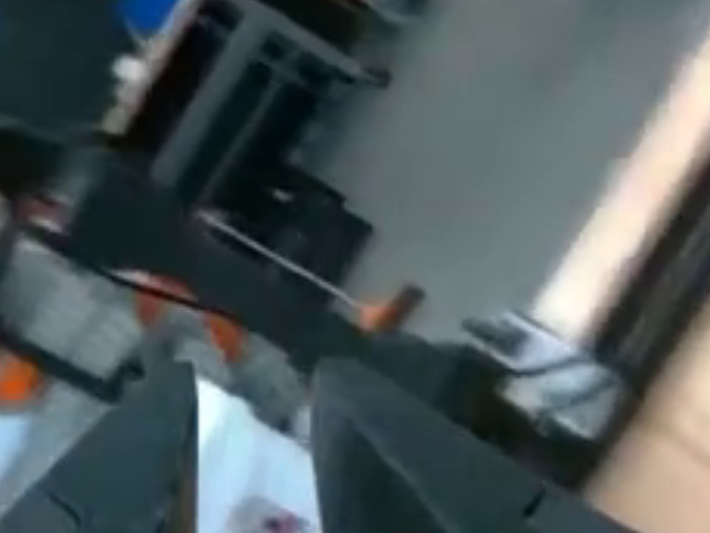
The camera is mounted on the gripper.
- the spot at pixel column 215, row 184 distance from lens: 444 centimetres
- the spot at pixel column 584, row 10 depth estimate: 323 centimetres
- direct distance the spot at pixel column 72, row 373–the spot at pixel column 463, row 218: 130 centimetres
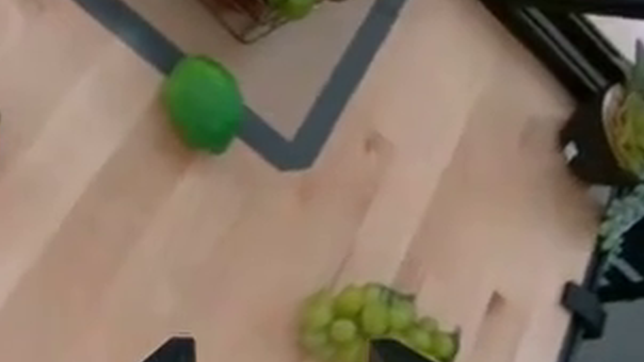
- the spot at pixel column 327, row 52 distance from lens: 59 centimetres
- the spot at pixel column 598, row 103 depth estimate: 69 centimetres
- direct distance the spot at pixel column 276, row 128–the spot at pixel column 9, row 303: 24 centimetres
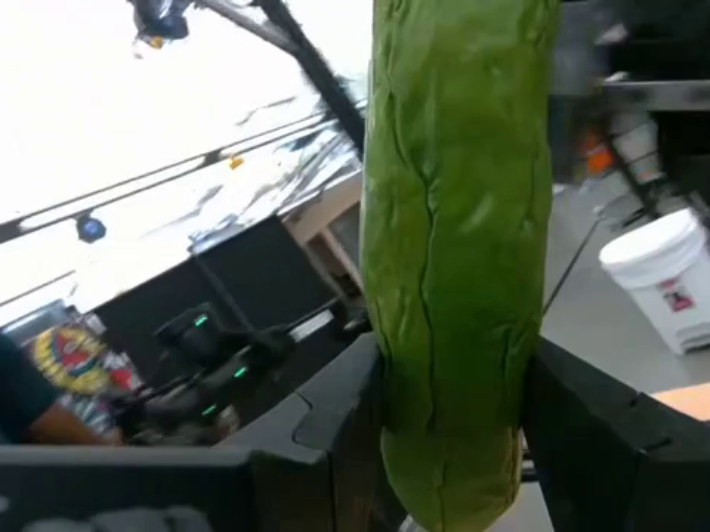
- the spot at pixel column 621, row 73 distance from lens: 16 centimetres
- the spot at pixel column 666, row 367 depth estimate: 219 centimetres
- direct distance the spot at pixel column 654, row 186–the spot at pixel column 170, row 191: 273 centimetres
